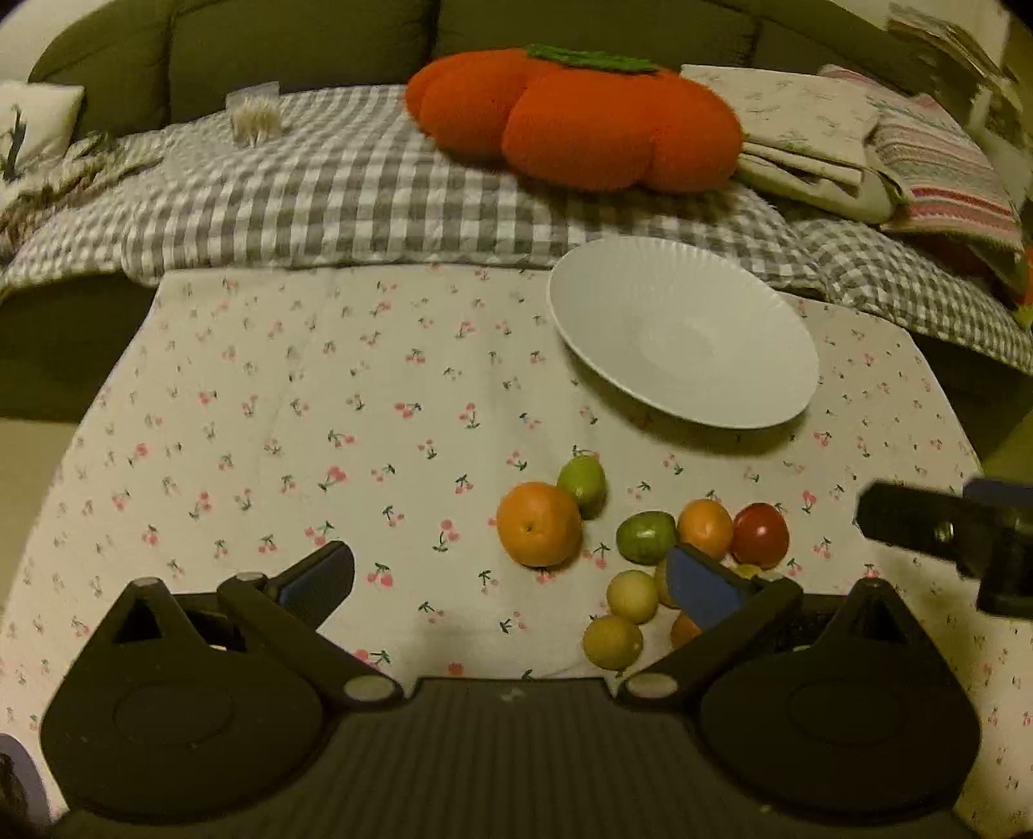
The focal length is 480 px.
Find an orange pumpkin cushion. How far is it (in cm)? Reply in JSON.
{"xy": [574, 120], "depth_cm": 33.0}
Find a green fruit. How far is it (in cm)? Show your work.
Location: (581, 477)
Edges: (569, 460), (604, 506)
Size in pixels = √((604 - 569)² + (506 - 460)²) = 58 px
Actual size ≈ 3.2 cm
Depth = focal length · actual size / size in pixels = 480 · 3.2 / 58 = 26.5 cm
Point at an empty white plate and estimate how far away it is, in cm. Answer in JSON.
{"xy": [684, 330], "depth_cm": 36.8}
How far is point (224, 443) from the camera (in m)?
0.275
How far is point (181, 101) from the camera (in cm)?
62.7
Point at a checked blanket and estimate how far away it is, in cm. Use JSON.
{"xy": [336, 188], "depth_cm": 37.7}
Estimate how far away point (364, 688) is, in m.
0.060
